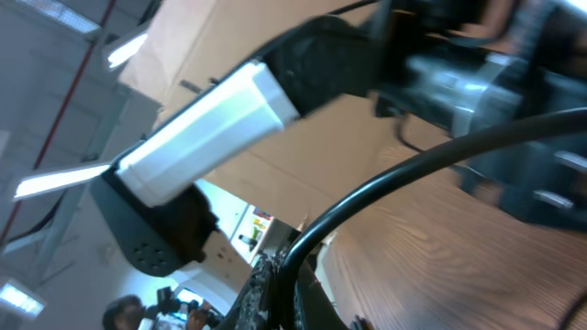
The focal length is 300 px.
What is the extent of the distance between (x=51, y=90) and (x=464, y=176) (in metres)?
4.265

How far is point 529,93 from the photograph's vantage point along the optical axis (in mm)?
137

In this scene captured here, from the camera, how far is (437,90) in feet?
0.621

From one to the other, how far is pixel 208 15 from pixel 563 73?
2.806 feet

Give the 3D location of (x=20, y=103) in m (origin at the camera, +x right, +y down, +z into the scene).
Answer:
(-2.811, -0.631, 3.067)

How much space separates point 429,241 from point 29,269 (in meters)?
5.039

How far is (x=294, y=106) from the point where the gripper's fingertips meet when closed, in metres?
0.149

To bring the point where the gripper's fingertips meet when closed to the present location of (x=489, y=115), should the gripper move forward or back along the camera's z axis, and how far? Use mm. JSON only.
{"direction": "forward", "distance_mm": 50}

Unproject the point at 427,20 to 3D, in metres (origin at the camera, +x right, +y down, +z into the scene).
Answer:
(0.094, -0.098, 0.201)

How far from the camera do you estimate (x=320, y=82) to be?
0.211m

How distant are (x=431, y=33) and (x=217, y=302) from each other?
341mm

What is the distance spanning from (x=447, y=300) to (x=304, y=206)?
0.531 m

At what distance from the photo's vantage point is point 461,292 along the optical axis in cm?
39.0

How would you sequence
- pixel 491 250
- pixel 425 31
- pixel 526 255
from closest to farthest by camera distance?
pixel 425 31
pixel 526 255
pixel 491 250

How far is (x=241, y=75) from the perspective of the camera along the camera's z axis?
0.226 metres

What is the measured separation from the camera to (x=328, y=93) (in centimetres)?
21.3

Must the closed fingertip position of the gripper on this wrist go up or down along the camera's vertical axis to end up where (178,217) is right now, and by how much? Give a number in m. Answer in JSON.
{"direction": "down", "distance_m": 0.023}

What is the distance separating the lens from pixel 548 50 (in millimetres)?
140

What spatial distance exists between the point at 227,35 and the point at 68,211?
4.169m

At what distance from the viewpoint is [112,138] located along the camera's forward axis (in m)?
3.630

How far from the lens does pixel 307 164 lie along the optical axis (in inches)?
35.15

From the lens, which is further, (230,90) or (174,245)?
(174,245)

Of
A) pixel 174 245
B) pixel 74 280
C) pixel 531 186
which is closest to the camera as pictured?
pixel 531 186

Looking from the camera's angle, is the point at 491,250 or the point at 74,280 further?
the point at 74,280

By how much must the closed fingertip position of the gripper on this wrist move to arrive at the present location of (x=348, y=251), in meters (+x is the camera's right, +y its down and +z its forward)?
(0.154, 0.201, 0.702)

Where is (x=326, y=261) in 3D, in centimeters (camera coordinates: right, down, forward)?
(10.9, 29.5, 89.6)

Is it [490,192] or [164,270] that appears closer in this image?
[490,192]
